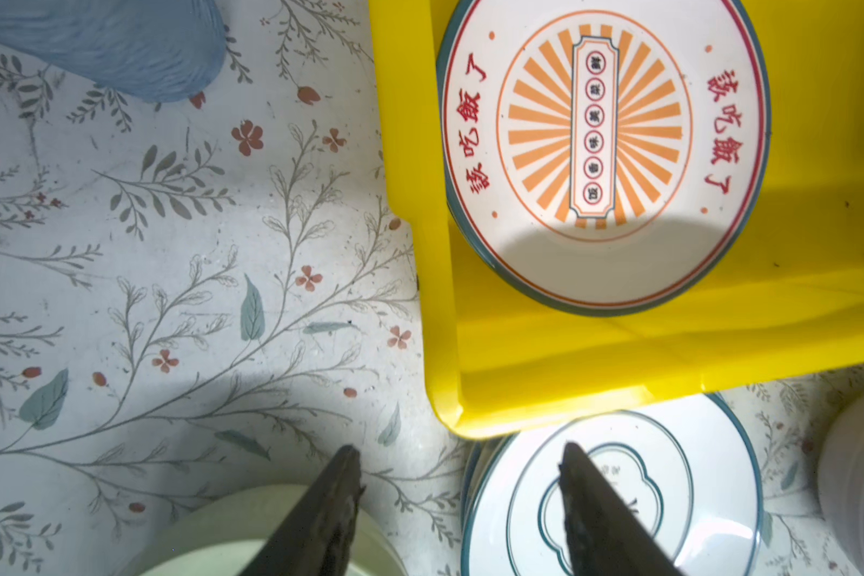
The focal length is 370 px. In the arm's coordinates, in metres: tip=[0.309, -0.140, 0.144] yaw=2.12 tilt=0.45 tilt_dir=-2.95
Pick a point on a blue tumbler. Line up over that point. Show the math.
Blue tumbler: pixel (101, 3)
Where the gripper would land: (436, 405)
Offset right in the image ≈ -0.107 m
Offset up in the image ≈ 0.128 m
Image right, in the arm's axes = (cos(yaw), sin(yaw)) = (cos(2.12), sin(2.12)) = (-0.522, 0.853)
Image up, in the arm's axes = (-sin(yaw), cos(yaw)) = (-0.853, -0.522)
Move = offset right × image right + offset up × image up = -0.107 × (-0.522, 0.853) + 0.128 × (-0.853, -0.522) = (-0.053, -0.158) m
Target = tip + move = (0.309, -0.140) + (-0.053, -0.158) = (0.256, -0.298) m
Distance to move = √((-0.053)² + (-0.158)²) = 0.167 m
Lined up before the move (within 0.02 m)? 0.167 ≥ 0.02, so no
